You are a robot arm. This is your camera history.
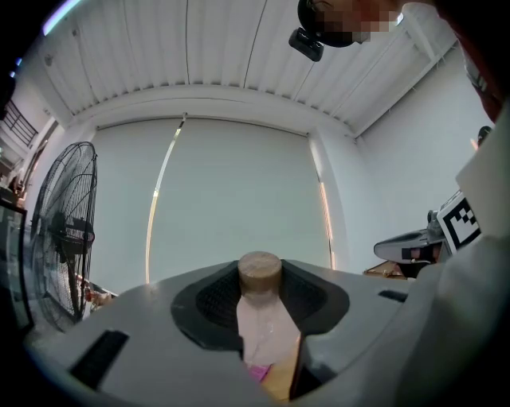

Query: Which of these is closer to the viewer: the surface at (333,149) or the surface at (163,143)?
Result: surface at (163,143)
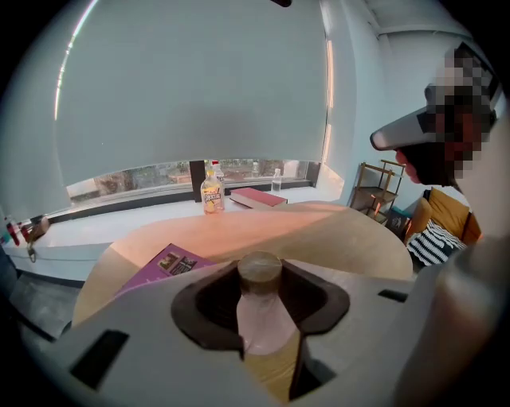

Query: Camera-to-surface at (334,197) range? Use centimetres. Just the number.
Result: 85.7
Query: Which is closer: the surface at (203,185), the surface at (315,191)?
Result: surface at (203,185)
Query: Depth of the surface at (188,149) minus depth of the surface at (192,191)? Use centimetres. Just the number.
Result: -18.2
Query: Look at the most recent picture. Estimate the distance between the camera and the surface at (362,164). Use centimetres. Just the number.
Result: 80.7
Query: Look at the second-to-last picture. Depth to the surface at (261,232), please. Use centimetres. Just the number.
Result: 102.4
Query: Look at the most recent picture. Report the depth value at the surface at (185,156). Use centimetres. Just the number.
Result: 48.4
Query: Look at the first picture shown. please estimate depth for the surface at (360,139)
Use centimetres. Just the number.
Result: 164.3
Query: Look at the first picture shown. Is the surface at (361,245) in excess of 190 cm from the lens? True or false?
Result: false
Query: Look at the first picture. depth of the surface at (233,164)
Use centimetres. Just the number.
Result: 116.1
